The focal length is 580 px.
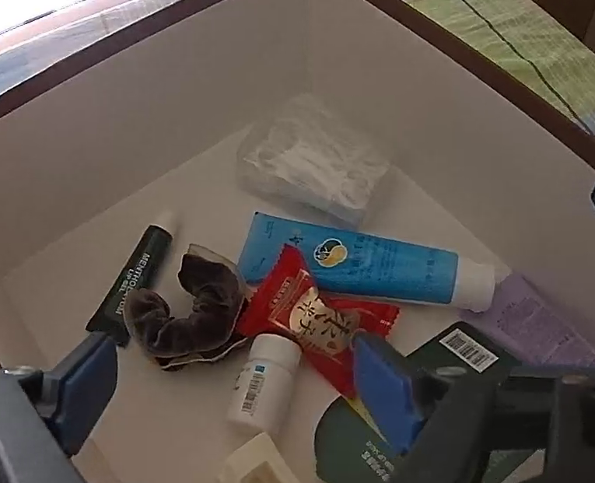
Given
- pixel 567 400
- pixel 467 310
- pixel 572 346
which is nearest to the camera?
pixel 567 400

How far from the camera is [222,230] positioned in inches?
13.28

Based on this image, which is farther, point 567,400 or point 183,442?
point 183,442

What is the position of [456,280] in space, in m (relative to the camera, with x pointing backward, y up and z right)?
(-0.295, -0.021, 0.083)

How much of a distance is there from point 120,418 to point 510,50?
15.35 inches

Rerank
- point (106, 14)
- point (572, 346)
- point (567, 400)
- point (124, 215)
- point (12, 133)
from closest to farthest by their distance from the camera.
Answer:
point (567, 400) → point (12, 133) → point (572, 346) → point (124, 215) → point (106, 14)

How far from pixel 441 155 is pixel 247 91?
12.6 centimetres

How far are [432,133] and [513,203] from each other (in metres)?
0.06

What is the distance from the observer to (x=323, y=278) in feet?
1.01

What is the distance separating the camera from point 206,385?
0.948 ft

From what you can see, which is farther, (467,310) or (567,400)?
(467,310)

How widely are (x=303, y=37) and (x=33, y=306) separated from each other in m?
0.23

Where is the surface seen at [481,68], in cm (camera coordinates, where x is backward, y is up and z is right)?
(-25.7, 8.0, 8.9)

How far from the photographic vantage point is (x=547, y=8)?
0.81m

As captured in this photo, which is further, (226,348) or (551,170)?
(226,348)

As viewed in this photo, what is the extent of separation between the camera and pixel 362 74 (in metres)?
0.33

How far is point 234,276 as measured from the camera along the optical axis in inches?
11.16

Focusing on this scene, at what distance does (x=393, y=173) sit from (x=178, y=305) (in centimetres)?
15.7

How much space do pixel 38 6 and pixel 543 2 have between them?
1.42 meters

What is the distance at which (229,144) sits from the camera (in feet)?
1.22

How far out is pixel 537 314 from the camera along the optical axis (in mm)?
299

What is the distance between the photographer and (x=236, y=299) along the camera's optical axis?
286 millimetres

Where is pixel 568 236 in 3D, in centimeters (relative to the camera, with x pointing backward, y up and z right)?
(-27.3, 0.1, 13.8)
